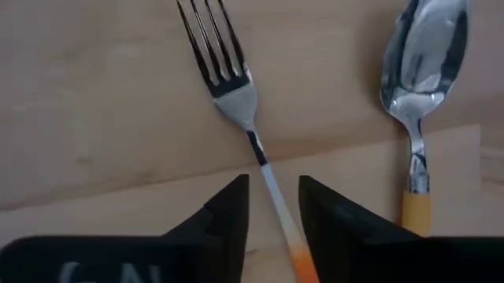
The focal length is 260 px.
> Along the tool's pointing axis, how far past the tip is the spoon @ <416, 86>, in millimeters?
About 31 millimeters
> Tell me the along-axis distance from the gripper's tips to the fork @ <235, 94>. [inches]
About 0.9 inches
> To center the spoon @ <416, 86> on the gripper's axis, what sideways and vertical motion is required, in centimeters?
Right: 7.1 centimeters and up: 3.9 centimeters
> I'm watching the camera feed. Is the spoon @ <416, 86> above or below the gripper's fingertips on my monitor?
Above
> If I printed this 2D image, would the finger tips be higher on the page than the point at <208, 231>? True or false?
True
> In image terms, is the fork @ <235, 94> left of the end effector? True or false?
True
